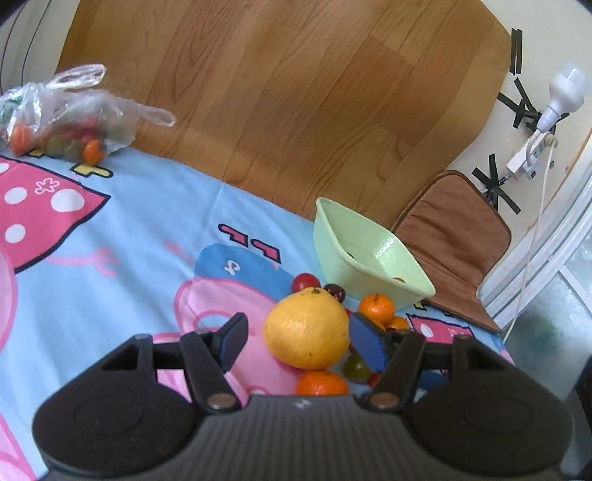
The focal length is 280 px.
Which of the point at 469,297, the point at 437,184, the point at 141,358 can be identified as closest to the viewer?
the point at 141,358

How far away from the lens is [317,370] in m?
0.186

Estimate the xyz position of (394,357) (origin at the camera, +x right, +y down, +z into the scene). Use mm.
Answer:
(30, 33, 81)

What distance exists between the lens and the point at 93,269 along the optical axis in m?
0.168

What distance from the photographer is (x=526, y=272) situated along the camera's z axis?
60.8cm

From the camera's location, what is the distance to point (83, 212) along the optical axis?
7.79 inches

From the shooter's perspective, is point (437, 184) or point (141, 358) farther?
point (437, 184)

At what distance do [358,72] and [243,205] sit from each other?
26.8 cm

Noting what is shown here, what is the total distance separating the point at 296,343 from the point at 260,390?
45 mm

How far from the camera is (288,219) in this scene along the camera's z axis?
410 mm

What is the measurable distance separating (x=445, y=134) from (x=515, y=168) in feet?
0.694

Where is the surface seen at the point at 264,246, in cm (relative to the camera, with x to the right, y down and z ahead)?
(-4.5, -0.9, 32.4)

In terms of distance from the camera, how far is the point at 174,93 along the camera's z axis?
35.2cm

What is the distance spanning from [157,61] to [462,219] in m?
0.661

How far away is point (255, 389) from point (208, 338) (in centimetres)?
9.7

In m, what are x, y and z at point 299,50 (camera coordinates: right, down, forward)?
(-0.004, -0.300, 0.325)

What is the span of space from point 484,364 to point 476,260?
0.664 metres

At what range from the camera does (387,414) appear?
53 millimetres

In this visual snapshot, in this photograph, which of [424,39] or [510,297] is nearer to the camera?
[424,39]

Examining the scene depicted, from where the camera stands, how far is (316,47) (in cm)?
32.2

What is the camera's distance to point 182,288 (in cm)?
20.9

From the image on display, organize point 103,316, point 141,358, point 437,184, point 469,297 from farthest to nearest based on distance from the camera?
point 469,297 > point 437,184 > point 103,316 > point 141,358
